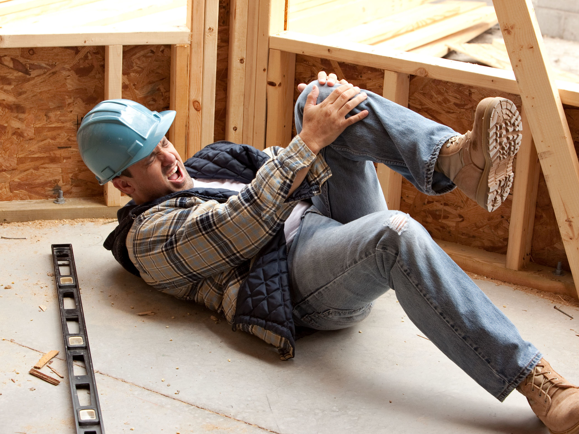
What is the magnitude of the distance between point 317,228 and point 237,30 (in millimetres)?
1568

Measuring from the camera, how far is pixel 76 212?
361cm

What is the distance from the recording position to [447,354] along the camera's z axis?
83.3 inches

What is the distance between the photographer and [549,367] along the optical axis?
2.04 meters

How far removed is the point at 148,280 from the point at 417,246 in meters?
1.13

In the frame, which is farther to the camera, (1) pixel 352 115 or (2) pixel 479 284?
(2) pixel 479 284

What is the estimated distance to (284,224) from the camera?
2.65m

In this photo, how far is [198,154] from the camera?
113 inches

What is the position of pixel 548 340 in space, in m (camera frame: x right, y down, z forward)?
(1.01, 0.48, 2.66)

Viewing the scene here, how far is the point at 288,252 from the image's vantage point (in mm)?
2487

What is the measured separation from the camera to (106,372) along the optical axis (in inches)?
90.4

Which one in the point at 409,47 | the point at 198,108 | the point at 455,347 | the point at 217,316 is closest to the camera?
the point at 455,347

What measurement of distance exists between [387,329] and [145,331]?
94 cm

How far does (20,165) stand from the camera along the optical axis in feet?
11.5

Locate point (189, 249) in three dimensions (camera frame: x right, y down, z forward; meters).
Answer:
(-0.35, 0.11, 2.39)

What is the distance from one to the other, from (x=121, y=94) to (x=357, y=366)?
1.90 meters

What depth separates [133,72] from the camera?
354cm

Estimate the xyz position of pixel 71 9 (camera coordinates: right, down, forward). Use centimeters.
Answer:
(-125, -119, 397)

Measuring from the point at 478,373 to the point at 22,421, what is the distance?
53.3 inches

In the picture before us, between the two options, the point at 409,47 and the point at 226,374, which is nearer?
the point at 226,374

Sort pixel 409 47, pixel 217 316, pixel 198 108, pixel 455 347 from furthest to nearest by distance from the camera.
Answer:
pixel 409 47 > pixel 198 108 > pixel 217 316 > pixel 455 347

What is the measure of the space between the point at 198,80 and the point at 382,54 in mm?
986

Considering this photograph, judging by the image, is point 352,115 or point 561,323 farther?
point 561,323
